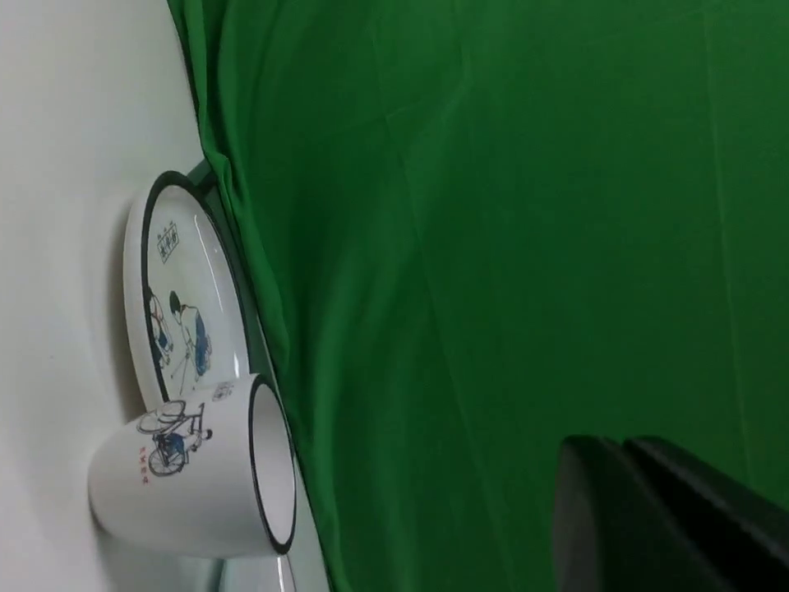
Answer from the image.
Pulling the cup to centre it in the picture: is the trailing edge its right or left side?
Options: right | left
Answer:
left
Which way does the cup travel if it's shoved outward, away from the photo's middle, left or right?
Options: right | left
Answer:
left
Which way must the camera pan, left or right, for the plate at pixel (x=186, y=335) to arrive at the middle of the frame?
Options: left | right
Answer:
left
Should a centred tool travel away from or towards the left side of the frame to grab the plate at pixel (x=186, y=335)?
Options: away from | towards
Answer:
towards
